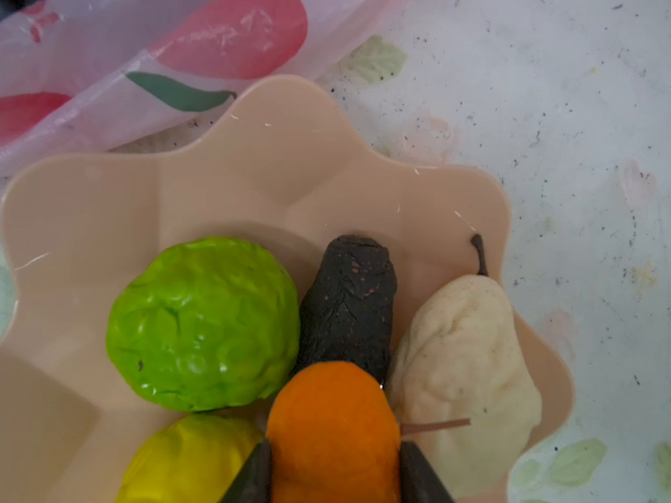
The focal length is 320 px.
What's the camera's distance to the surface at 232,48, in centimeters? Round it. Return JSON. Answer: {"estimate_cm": 12}
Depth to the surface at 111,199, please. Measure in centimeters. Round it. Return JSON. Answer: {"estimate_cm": 13}
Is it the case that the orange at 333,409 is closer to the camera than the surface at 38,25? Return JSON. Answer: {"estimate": true}
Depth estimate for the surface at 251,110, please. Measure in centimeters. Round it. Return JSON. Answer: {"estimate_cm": 13}
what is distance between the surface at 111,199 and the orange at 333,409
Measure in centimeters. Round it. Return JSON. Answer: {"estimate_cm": 11}
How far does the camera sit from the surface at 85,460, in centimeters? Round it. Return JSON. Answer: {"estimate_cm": 13}
